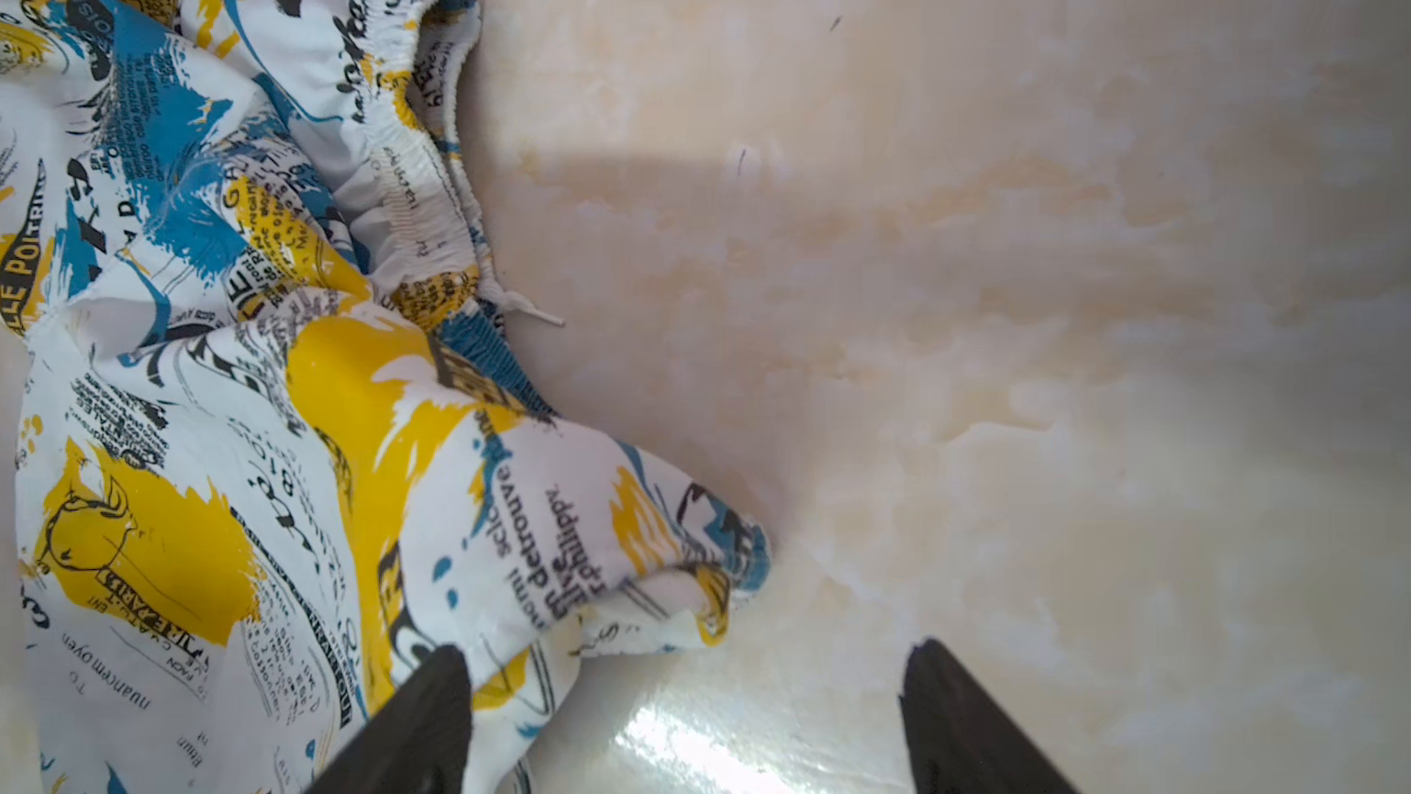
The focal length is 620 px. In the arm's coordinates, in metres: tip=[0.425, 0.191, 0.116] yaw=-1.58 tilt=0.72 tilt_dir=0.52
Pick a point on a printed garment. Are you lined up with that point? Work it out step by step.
Printed garment: pixel (310, 491)
Spot straight below the gripper: (807, 547)
Offset right in the image ≈ -0.144 m
Offset up in the image ≈ 0.016 m
Image right, in the arm's axes = (cos(yaw), sin(yaw)) = (cos(-1.58), sin(-1.58)) = (-0.009, -1.000)
Image up, in the arm's axes = (-sin(yaw), cos(yaw)) = (1.000, -0.009)
Move = offset right · image right + offset up · image up = -0.144 · (-0.009, -1.000) + 0.016 · (1.000, -0.009) = (0.017, 0.144) m
New position = tip + move = (0.425, 0.191) + (0.017, 0.144) = (0.442, 0.335) m
Distance to move = √(0.017² + 0.144²) = 0.145 m
Lined up (within 0.02 m)? 0.145 ≥ 0.02, so no
